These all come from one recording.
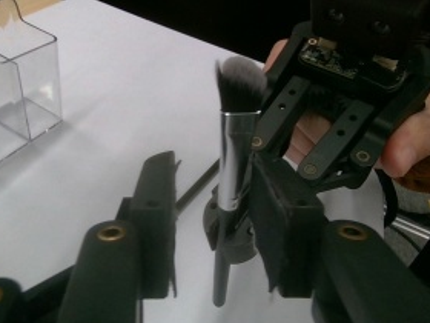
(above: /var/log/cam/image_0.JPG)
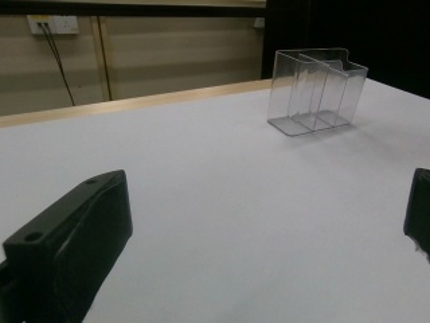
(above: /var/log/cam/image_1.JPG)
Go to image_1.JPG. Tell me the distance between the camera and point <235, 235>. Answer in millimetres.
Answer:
237 mm
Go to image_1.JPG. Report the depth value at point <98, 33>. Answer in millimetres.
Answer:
1311 mm
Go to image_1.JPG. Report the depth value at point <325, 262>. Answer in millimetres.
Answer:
215 mm
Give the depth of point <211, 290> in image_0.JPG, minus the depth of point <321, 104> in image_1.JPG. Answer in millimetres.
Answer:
-145 mm
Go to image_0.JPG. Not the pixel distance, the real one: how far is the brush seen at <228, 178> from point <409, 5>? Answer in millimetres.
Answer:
99 mm
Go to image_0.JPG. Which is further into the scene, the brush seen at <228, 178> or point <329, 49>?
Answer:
point <329, 49>
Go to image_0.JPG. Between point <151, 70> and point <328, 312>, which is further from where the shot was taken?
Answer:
point <151, 70>
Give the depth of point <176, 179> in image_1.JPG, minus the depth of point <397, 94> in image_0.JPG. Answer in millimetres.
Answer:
140 mm
